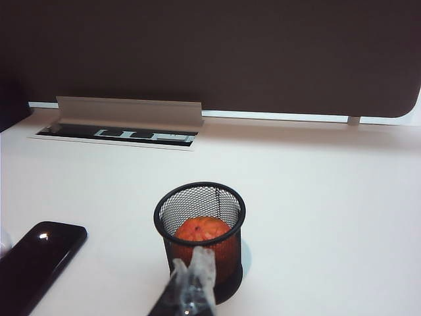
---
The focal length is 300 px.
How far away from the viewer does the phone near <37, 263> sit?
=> The estimated depth of the phone near <37, 263> from the camera is 14.1 inches.
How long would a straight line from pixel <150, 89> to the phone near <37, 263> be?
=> The Euclidean distance from pixel <150, 89> to the phone near <37, 263> measures 17.5 inches.
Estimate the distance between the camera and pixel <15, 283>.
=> In this image, the depth of pixel <15, 283> is roughly 13.2 inches.
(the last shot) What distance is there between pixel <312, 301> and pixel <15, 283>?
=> Pixel <312, 301> and pixel <15, 283> are 12.8 inches apart.
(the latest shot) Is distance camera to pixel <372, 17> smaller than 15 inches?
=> no
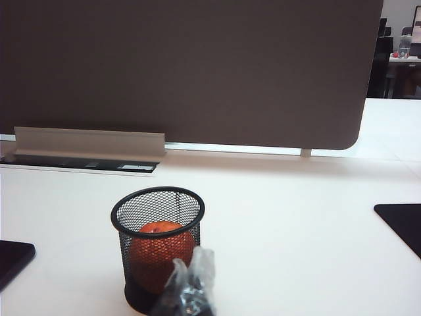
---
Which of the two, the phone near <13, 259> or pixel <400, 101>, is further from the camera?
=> Comparing the phone near <13, 259> with pixel <400, 101>, the object at greater depth is pixel <400, 101>.
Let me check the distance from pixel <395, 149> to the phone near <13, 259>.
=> The distance separating pixel <395, 149> and the phone near <13, 259> is roughly 31.2 inches.
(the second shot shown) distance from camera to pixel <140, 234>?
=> The camera sees pixel <140, 234> at a depth of 10.2 inches.
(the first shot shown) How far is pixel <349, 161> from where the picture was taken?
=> The camera is separated from pixel <349, 161> by 20.6 inches.
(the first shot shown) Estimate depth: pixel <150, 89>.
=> The distance between the lens and pixel <150, 89> is 27.4 inches.
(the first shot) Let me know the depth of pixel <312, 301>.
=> The scene depth at pixel <312, 301> is 12.2 inches.
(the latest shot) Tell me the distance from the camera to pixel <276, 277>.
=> The estimated depth of pixel <276, 277> from the camera is 13.4 inches.
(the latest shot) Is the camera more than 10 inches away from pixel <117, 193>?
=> yes
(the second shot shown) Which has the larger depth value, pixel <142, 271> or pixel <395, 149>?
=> From the camera's viewpoint, the farther of pixel <142, 271> and pixel <395, 149> is pixel <395, 149>.
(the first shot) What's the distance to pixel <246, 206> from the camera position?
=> Pixel <246, 206> has a depth from the camera of 17.3 inches.
